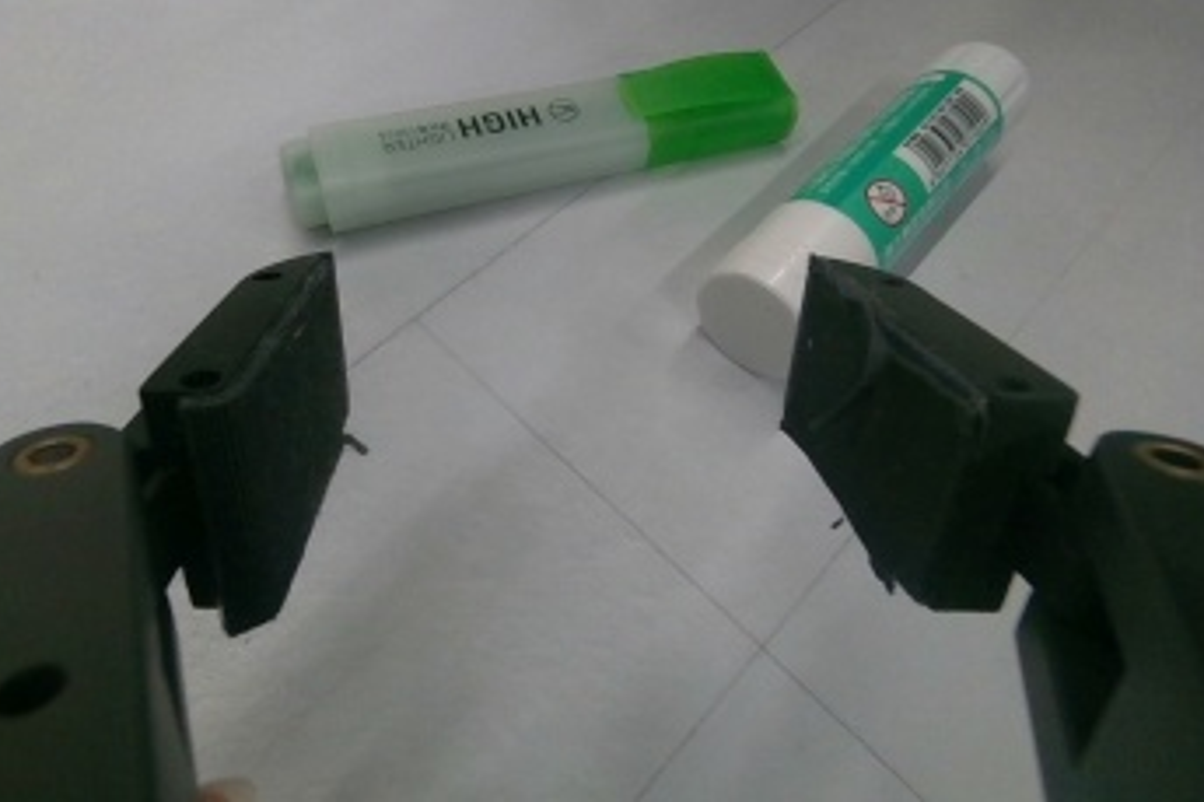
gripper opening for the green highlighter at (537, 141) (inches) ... 0.9
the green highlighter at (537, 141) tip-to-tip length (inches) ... 4.7
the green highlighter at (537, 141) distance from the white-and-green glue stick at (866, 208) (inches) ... 2.8
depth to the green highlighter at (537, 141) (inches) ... 6.7
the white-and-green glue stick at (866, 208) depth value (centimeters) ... 14.8
